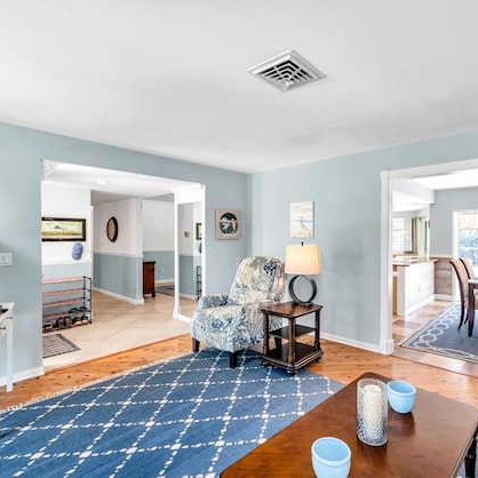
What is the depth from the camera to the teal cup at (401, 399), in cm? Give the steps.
Edges: (401, 380), (401, 414)
True size across the view ≈ 17.4 cm
Apparent size = 414 - 380 = 34 px
Focal length ≈ 310 px
Depth = focal length · true size / apparent size = 310 · 17.4 / 34 = 158.6 cm
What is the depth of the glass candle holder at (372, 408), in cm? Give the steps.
Edges: (372, 378), (372, 446)
True size across the view ≈ 30.3 cm
Apparent size = 446 - 378 = 68 px
Depth = focal length · true size / apparent size = 310 · 30.3 / 68 = 138.1 cm
